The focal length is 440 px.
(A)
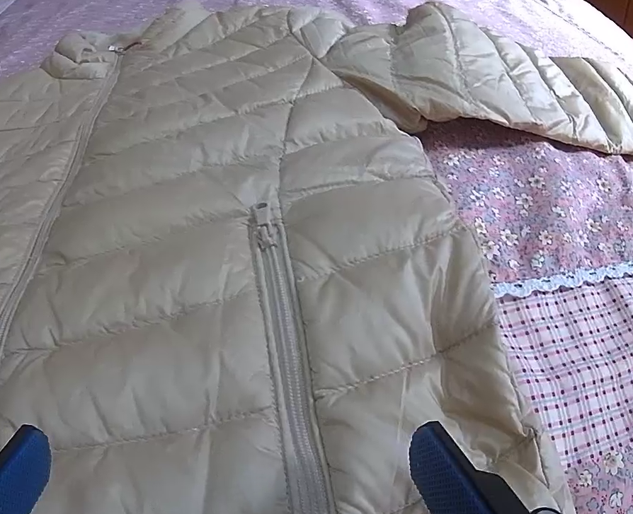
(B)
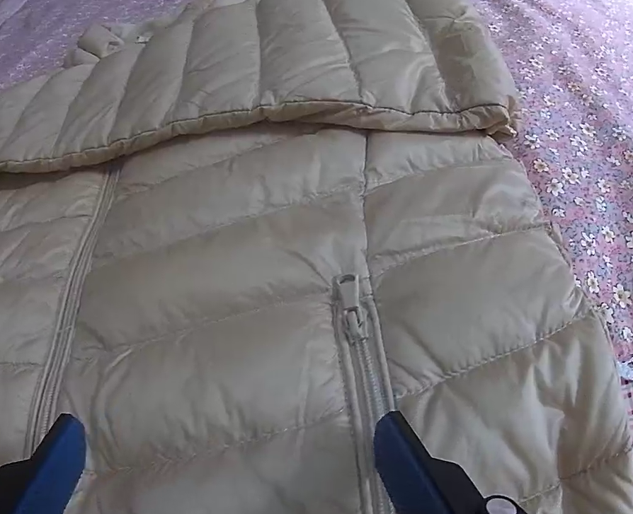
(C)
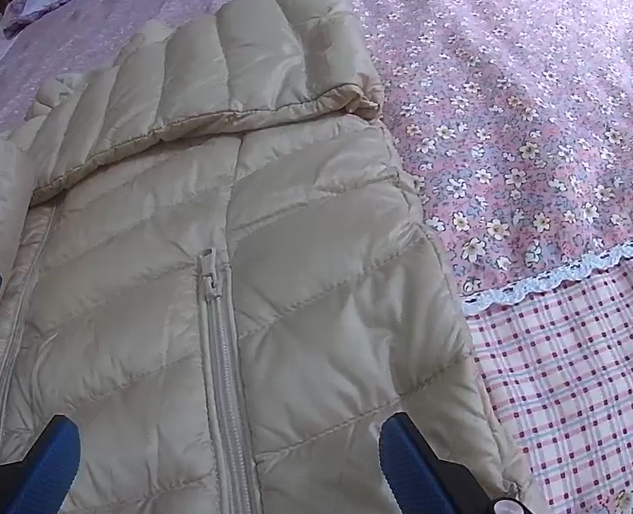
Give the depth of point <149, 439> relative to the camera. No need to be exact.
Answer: Somewhere near 14 centimeters.
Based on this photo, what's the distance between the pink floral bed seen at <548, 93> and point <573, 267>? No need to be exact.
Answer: Looks like 14 centimeters.
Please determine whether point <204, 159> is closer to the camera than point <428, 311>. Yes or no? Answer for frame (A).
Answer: No
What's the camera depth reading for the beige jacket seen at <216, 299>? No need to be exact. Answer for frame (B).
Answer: The camera is 16 centimeters from the beige jacket seen at <216, 299>.
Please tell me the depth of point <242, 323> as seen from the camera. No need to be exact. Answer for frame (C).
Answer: Depth: 16 centimeters.
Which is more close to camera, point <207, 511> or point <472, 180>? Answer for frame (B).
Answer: Point <207, 511>.
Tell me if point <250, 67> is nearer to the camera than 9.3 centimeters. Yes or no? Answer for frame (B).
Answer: No
